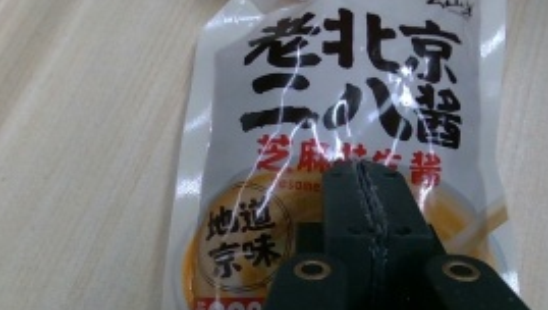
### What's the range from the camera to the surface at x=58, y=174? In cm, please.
12.3 centimetres

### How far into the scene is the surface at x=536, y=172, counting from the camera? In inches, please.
5.0 inches

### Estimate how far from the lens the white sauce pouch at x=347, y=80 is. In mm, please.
108 millimetres

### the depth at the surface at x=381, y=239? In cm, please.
7.1 centimetres

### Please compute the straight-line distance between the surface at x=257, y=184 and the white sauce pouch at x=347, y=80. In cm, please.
3.4 centimetres

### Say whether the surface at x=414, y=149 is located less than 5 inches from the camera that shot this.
Yep

